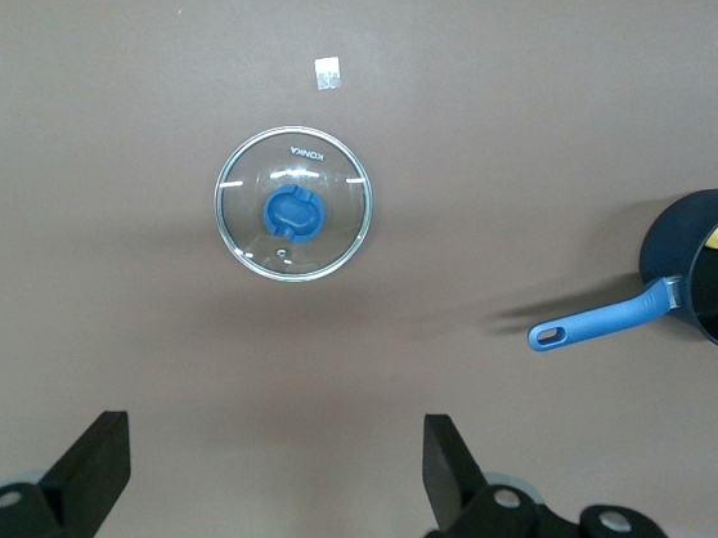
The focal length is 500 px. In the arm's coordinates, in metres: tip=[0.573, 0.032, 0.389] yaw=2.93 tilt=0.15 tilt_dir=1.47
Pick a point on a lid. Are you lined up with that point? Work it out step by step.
Lid: pixel (294, 193)
Where the gripper would land: (293, 215)
Error right in the image: about 0.001 m
Error up in the image: about 0.022 m
Image right, in the arm's axes = (cos(yaw), sin(yaw)) = (cos(2.93), sin(2.93)) = (-0.978, 0.210)
Image up, in the arm's axes = (-sin(yaw), cos(yaw)) = (-0.210, -0.978)
Move = error right * image right + error up * image up = 0.001 * (-0.978, 0.210) + 0.022 * (-0.210, -0.978) = (-0.006, -0.021) m
Target = tip + move = (0.573, 0.032) + (-0.006, -0.021) = (0.567, 0.011) m
Distance to move = sqrt((-0.006)^2 + (-0.021)^2) = 0.022 m
Lined up (within 0.02 m)? 0.022 >= 0.02, so no
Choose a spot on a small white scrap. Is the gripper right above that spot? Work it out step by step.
Small white scrap: pixel (327, 67)
Where the gripper would land: (293, 215)
Error right in the image: about 0.039 m
Error up in the image: about 0.146 m
Image right, in the arm's axes = (cos(yaw), sin(yaw)) = (cos(2.93), sin(2.93)) = (-0.978, 0.210)
Image up, in the arm's axes = (-sin(yaw), cos(yaw)) = (-0.210, -0.978)
Move = error right * image right + error up * image up = 0.039 * (-0.978, 0.210) + 0.146 * (-0.210, -0.978) = (-0.069, -0.135) m
Target = tip + move = (0.573, 0.032) + (-0.069, -0.135) = (0.504, -0.103) m
Distance to move = sqrt((-0.069)^2 + (-0.135)^2) = 0.152 m
Lined up (within 0.02 m)? 0.152 >= 0.02, so no
